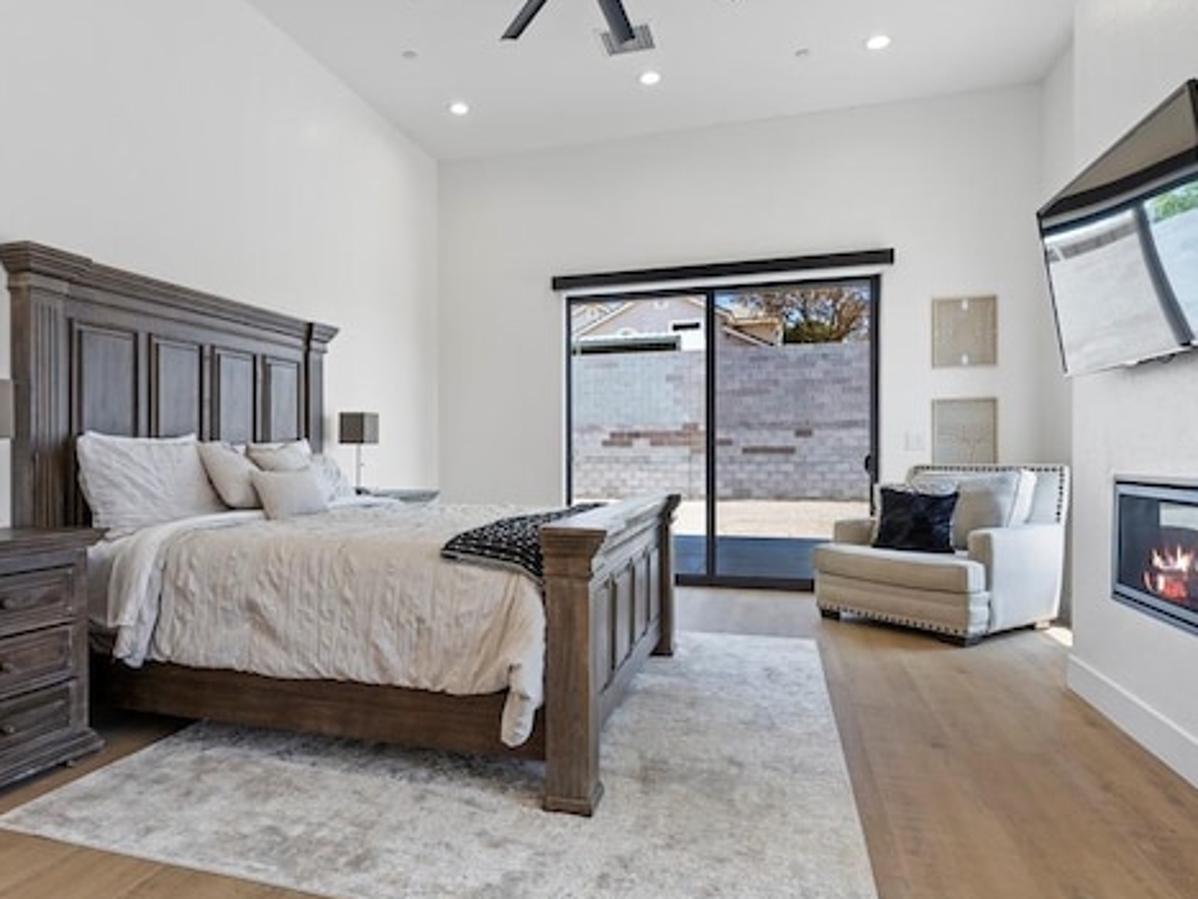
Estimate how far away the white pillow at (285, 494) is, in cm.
368.2
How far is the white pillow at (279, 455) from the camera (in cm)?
409.8
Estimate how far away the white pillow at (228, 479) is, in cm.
377.3
